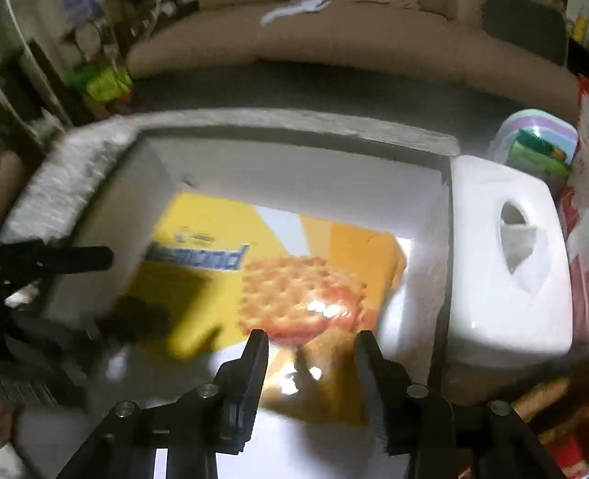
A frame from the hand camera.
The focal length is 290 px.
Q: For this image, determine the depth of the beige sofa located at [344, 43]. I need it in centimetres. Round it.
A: approximately 65 centimetres
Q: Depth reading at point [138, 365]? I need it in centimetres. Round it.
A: approximately 22 centimetres
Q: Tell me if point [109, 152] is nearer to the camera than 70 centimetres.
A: yes
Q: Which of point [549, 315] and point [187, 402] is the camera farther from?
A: point [549, 315]
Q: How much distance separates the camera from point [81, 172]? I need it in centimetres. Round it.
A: approximately 41 centimetres
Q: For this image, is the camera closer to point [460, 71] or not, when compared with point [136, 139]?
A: no
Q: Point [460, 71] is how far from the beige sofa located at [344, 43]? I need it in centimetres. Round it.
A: approximately 33 centimetres
